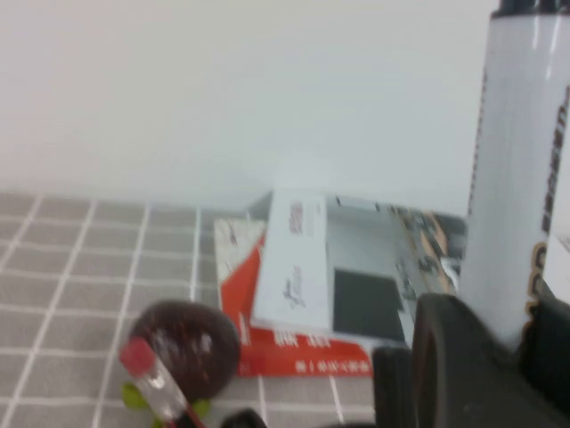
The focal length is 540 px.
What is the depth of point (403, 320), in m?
0.39
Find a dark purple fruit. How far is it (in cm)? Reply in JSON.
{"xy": [194, 339], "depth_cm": 30.5}
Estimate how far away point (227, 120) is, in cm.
49.6
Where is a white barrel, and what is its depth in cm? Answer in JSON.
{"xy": [525, 97], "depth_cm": 9.6}
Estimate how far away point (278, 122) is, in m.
0.50
